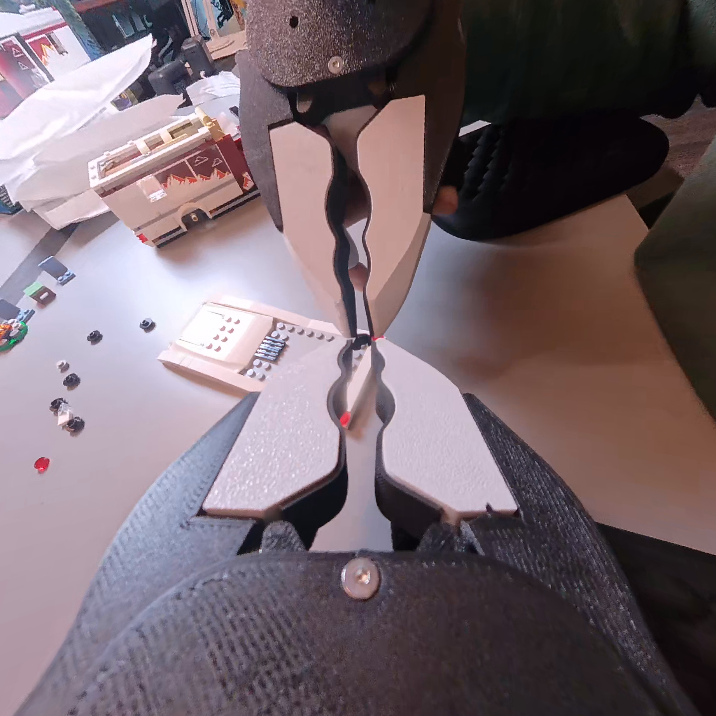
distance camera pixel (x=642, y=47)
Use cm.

20.1 centimetres

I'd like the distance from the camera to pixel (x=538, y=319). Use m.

0.192 metres

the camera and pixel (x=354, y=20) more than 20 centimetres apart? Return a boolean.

False

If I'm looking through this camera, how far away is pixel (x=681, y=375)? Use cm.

15.8 centimetres

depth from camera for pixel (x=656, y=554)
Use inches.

4.4 inches

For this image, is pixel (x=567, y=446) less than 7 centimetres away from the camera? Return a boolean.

False

